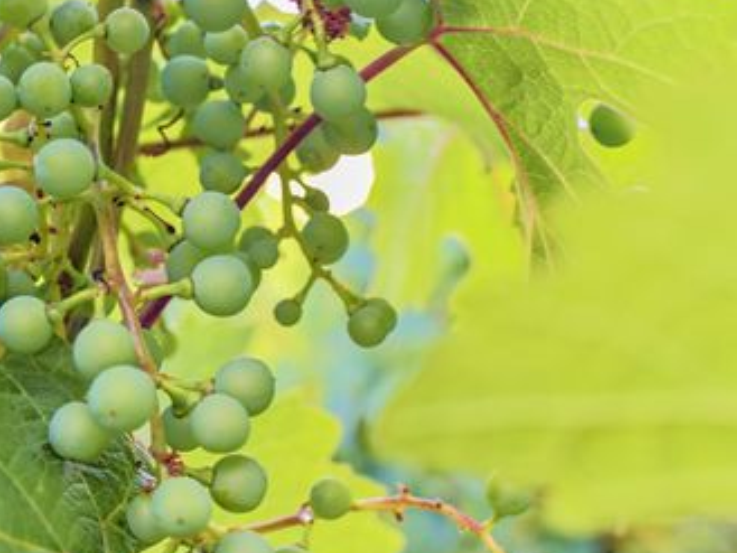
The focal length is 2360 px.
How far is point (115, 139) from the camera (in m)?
0.41
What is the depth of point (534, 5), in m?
0.38
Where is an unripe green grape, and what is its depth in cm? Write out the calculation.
Location: (122, 397)
Edge pixels: (88, 406), (155, 388)
Apparent span = sqrt((155 - 88)**2 + (406 - 388)**2) = 69 px
Physical span ~ 1.0 cm
Depth = focal length * physical span / apparent span = 2360 * 1.0 / 69 = 34.2 cm
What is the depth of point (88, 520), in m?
0.35
